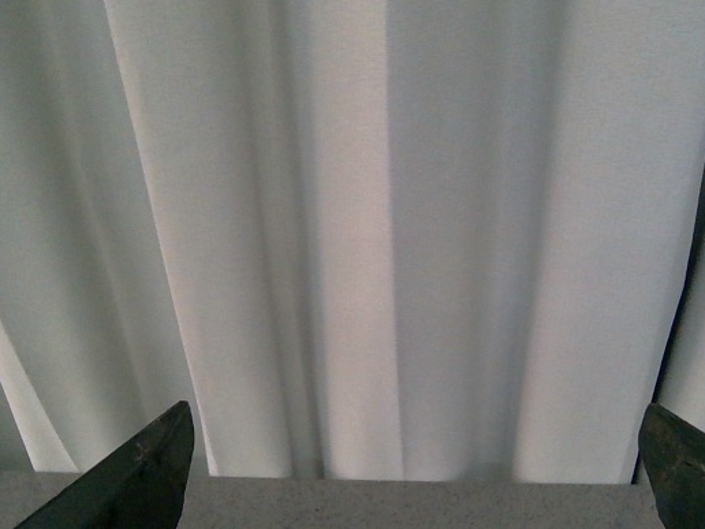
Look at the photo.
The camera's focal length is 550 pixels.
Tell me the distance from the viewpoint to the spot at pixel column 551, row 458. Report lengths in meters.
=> 0.516m
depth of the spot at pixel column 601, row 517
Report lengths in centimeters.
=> 48.5cm
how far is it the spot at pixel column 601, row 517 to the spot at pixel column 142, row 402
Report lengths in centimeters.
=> 48.2cm
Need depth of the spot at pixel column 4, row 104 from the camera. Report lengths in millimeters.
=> 401mm
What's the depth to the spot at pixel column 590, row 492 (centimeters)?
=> 51.2cm
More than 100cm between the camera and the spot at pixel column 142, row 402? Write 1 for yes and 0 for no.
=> 0
